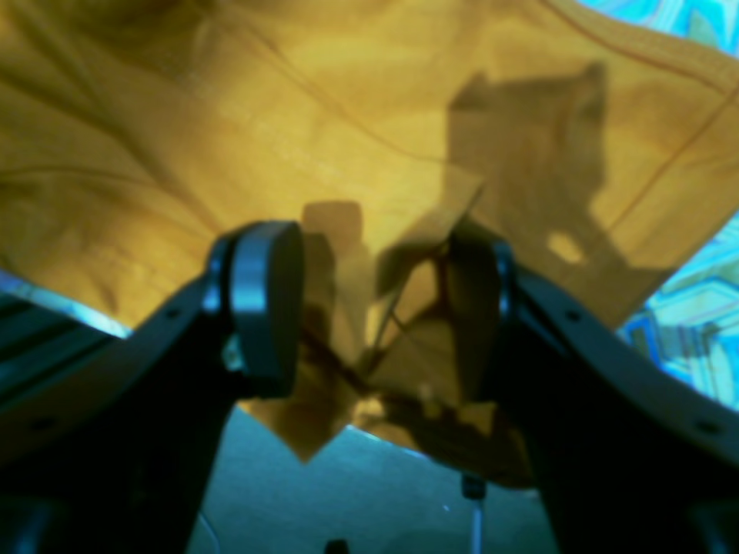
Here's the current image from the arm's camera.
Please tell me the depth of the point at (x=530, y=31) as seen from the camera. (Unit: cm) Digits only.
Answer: 11.0
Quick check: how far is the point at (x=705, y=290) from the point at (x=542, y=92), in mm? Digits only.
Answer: 91
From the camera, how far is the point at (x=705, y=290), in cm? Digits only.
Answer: 14.2
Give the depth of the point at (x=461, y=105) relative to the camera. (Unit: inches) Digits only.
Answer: 4.7
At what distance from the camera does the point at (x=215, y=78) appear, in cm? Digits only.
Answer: 12.3
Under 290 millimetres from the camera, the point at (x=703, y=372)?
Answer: Yes.
